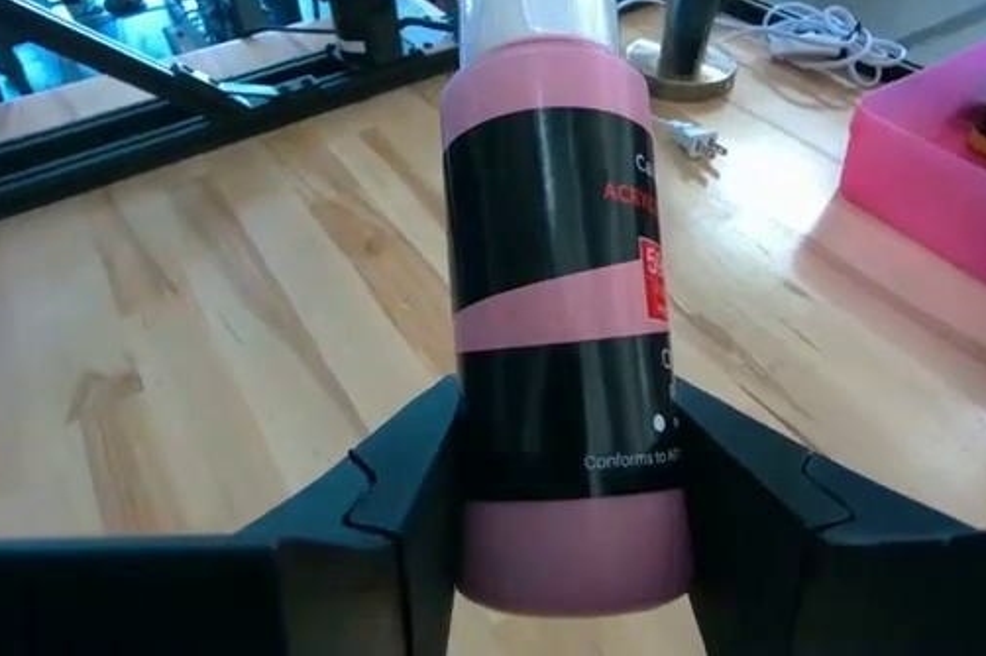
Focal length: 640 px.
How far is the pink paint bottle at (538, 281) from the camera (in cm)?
8.8
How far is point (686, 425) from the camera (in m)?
0.09
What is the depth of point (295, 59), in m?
0.57
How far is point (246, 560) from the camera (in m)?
0.03
